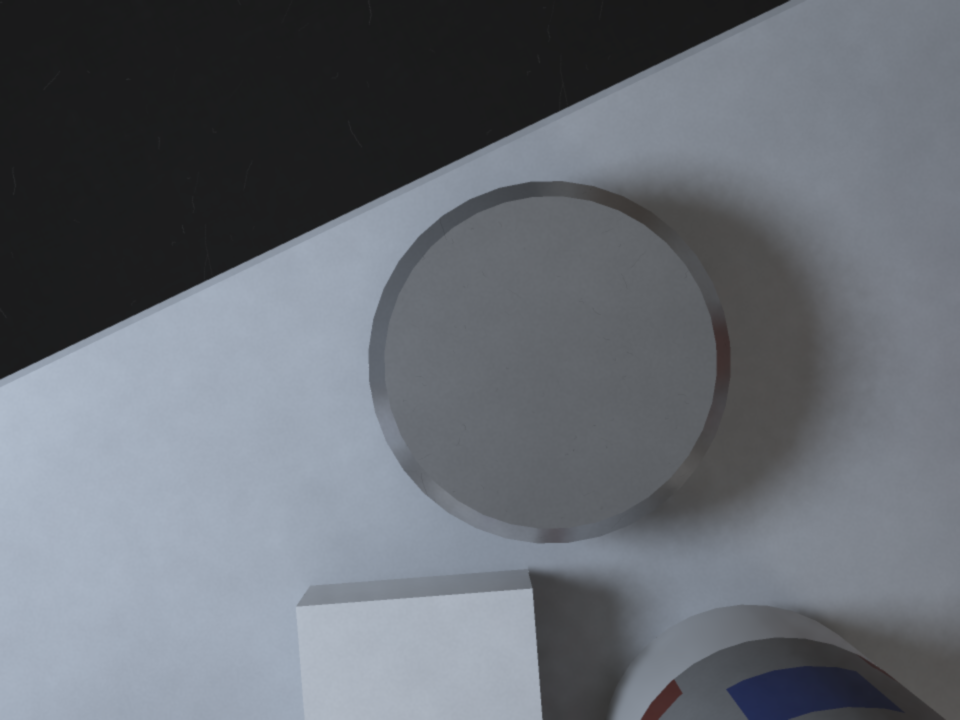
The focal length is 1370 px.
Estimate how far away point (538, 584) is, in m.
0.353
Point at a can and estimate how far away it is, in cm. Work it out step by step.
Pixel: (549, 362)
Edges: (369, 362), (730, 362)
Size in the image = 730 - 369 = 361 px
Real size ~ 8.4 cm
Depth = focal length * real size / size in the image = 1370 * 8.4 / 361 = 31.9 cm
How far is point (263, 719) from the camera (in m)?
0.353
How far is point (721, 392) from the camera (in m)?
0.320
